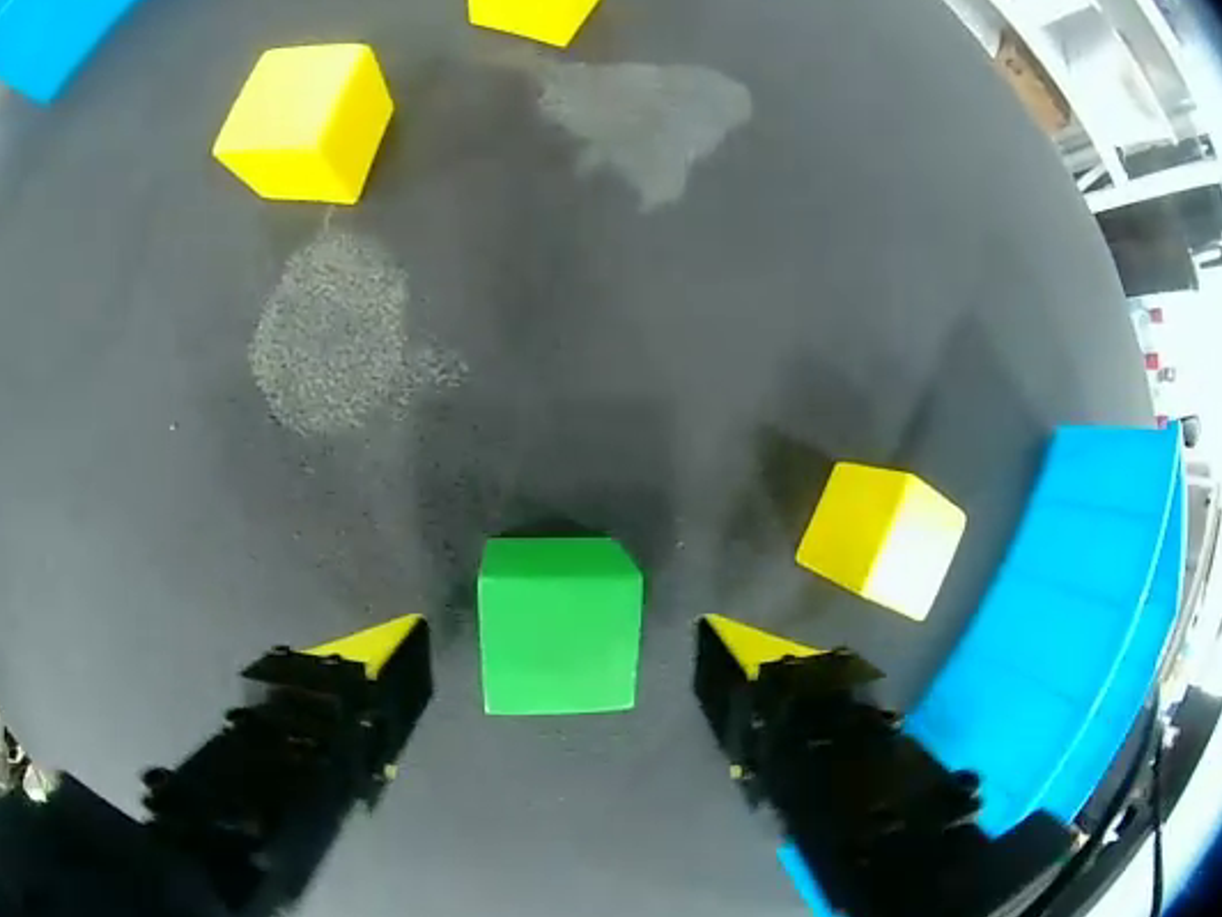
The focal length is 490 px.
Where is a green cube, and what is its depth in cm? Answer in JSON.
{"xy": [559, 626], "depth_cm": 8.0}
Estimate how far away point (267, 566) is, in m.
0.103
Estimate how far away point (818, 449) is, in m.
0.115
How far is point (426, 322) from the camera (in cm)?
10.3
